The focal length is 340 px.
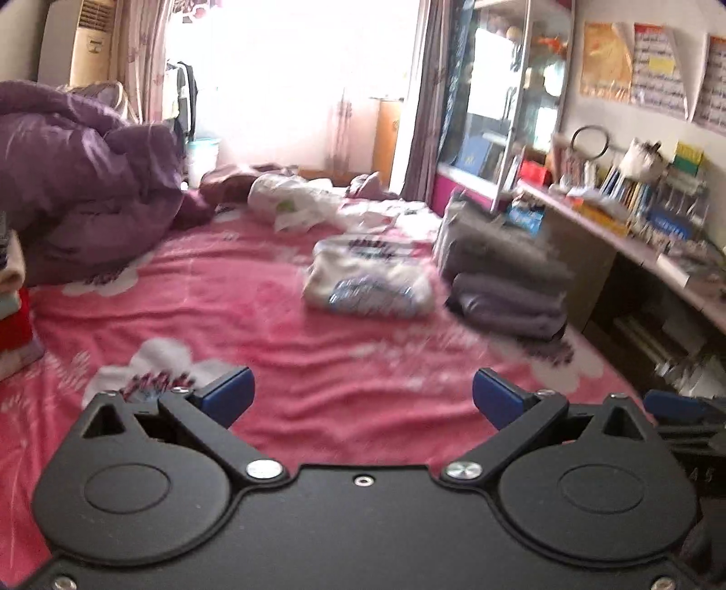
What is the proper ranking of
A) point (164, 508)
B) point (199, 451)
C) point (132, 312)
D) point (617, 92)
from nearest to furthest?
point (164, 508) < point (199, 451) < point (132, 312) < point (617, 92)

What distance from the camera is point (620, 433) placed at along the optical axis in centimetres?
7.0

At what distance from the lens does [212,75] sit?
2576 millimetres

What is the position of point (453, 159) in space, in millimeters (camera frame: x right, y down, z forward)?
(602, -904, 2113)

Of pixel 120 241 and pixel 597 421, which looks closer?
pixel 597 421

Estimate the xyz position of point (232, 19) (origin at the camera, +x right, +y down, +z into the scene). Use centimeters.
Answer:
(-131.3, -271.9, 234.5)

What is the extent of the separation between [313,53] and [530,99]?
7.909 feet

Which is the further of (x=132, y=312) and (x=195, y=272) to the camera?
(x=195, y=272)

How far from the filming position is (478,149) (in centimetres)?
192.0

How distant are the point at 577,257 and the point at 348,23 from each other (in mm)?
3278

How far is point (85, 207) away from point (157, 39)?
1.781 meters

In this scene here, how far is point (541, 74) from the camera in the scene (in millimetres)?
1361

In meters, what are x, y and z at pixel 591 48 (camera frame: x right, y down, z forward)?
(1.244, -1.339, 1.159)

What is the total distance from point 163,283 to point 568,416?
649 mm

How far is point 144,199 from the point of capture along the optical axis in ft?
2.088

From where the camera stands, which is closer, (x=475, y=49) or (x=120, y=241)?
(x=120, y=241)

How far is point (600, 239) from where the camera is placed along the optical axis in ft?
2.986

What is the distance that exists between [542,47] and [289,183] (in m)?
1.672

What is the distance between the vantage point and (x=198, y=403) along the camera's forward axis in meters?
0.096

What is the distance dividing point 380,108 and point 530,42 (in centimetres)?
227.1

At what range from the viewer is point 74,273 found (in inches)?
19.84

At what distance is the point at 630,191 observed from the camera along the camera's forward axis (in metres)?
1.078

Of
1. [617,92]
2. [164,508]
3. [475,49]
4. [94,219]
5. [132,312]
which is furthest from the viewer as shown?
[475,49]
